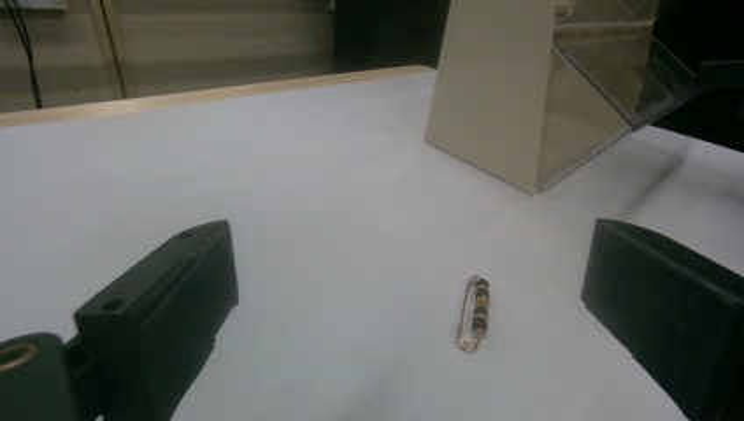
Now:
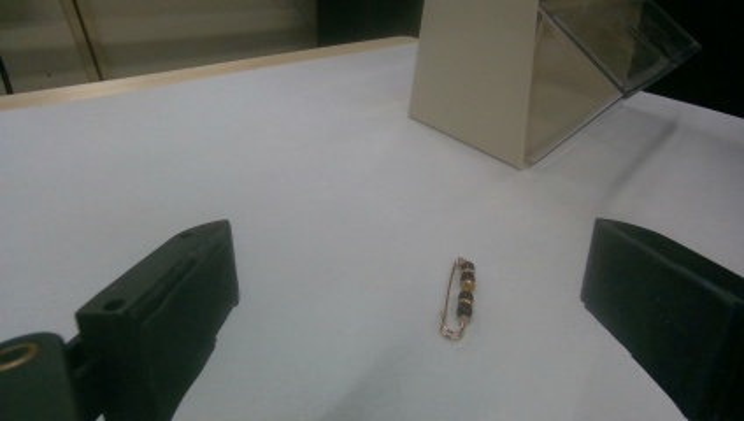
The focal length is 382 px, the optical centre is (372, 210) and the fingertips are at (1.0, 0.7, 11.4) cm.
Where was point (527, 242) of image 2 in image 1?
[539, 264]
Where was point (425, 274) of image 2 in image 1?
[441, 289]
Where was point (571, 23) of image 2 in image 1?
[581, 59]
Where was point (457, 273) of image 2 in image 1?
[472, 289]
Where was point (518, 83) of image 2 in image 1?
[531, 113]
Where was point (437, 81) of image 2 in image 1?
[454, 109]
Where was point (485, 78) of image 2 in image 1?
[500, 107]
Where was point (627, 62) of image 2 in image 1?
[635, 97]
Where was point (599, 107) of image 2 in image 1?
[608, 139]
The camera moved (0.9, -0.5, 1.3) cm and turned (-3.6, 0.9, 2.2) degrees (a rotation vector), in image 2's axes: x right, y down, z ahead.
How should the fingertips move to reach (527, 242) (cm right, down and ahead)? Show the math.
Match in image 1: (539, 264)
Lens distortion: small
Corrected for the turn = (539, 264) rotated by (3.6, -0.9, -2.2) degrees = (532, 233)
Disparity in y = 233 - 242 = -9 px, too small to triangulate
Depth by eye: about 24.0 cm
Right of the camera = (x - centre x) * depth / focal length = (527 - 372) * 24.0 / 382 = 9.7 cm
Down from the camera = (y - centre y) * depth / focal length = (242 - 210) * 24.0 / 382 = 2.0 cm
Offset = (right, down, depth) - fingertips = (9.7, 2.0, 24.0) - (1.0, 0.7, 11.4) = (8.7, 1.3, 12.6) cm
Between the fingers? no
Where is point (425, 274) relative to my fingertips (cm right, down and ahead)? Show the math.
Match in image 1: (441, 289)
Lens distortion: small
Corrected for the turn = (441, 289) rotated by (3.6, -0.9, -2.2) degrees = (437, 262)
Disparity in x = 437 - 425 = 12 px
Pixels from centre = 437 - 372 = 65 px
Depth = (focal length * move right - pixels from centre * move ahead) / disparity = (382 * 0.9 - 65 * 1.3) / 12 = (343.8 - 84.5) / 12 = 259.3 / 12 = 21.6 cm
Right of the camera = (x - centre x) * depth / focal length = (425 - 372) * 21.6 / 382 = 3.0 cm
Down from the camera = (y - centre y) * depth / focal length = (274 - 210) * 21.6 / 382 = 3.6 cm
Offset = (right, down, depth) - fingertips = (3.0, 3.6, 21.6) - (1.0, 0.7, 11.4) = (2.0, 2.9, 10.2) cm
Between the fingers? no
